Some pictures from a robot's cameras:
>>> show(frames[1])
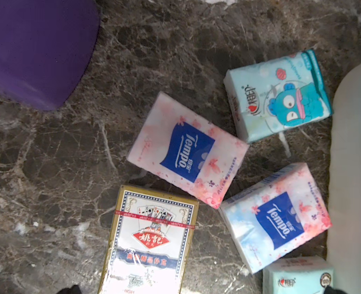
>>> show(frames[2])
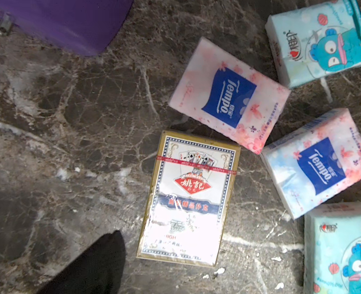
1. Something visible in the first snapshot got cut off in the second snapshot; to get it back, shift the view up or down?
Up.
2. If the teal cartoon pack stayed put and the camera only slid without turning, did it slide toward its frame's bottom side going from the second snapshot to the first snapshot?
No.
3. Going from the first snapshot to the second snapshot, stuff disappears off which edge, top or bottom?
Top.
